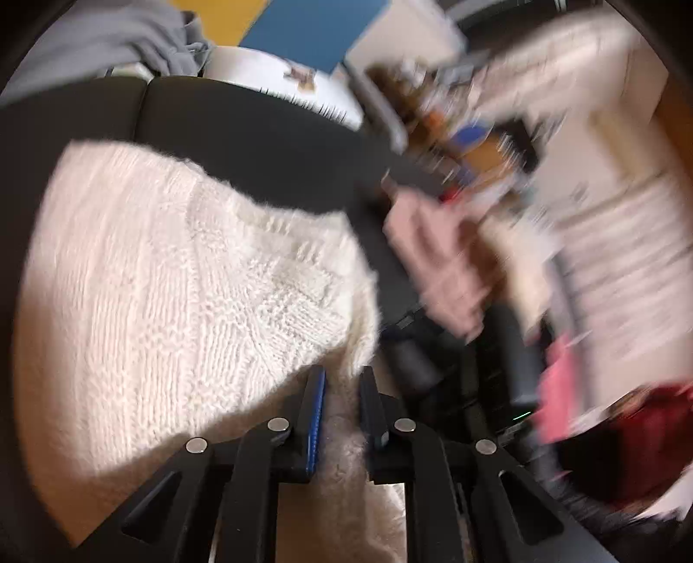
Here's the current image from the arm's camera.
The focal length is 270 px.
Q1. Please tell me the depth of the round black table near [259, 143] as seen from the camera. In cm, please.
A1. 26.2

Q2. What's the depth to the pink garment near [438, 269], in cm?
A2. 41.5

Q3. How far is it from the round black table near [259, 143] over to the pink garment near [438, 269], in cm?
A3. 32.4

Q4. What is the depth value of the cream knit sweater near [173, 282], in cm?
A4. 9.5

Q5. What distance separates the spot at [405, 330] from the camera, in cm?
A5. 25.2

